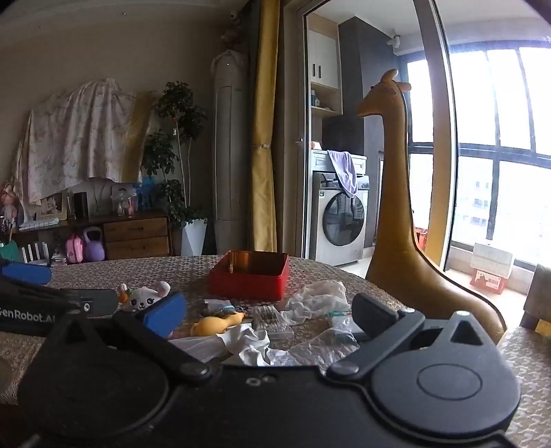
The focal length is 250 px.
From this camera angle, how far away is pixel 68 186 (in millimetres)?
1539

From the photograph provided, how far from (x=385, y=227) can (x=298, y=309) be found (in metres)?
0.59

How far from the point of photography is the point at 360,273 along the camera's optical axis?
6.845 feet

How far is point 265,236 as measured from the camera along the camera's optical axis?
1.89 meters

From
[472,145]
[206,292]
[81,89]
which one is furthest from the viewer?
[472,145]

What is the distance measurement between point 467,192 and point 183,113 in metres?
2.63

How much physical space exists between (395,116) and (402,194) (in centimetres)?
29.7

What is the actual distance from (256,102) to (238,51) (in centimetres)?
63.4

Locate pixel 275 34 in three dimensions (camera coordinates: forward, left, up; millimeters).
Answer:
(1518, -44, 1513)

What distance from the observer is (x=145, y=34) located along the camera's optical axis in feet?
5.12

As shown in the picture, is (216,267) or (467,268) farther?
(467,268)

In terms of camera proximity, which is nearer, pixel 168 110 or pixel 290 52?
pixel 290 52

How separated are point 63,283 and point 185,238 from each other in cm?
129.7

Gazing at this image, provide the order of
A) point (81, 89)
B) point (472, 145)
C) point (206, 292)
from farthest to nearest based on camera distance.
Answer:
point (472, 145) → point (81, 89) → point (206, 292)

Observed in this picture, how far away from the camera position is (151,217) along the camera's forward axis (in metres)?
1.75

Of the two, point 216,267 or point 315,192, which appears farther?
point 315,192

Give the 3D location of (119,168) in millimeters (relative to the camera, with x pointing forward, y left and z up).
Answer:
(1737, 1187, 520)

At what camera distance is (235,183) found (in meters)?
1.90

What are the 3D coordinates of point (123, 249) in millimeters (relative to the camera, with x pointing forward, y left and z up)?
(1673, 1073, -111)

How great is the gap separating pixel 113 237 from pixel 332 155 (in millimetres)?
1805

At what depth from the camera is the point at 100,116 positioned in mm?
1554

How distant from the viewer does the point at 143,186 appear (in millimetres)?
1897

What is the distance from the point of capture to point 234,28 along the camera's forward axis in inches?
68.24
